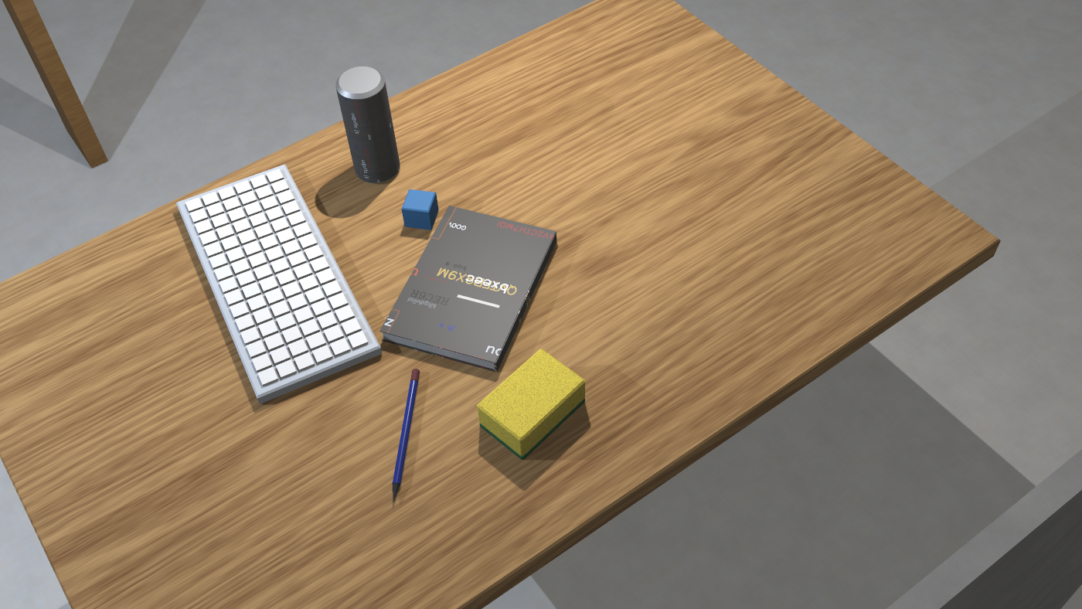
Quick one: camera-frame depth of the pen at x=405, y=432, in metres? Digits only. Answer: 1.033
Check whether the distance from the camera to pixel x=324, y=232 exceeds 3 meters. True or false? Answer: false
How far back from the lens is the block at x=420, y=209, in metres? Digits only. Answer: 1.183
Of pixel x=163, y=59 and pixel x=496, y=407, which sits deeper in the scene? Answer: pixel x=163, y=59
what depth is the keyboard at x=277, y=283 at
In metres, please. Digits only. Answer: 1.146
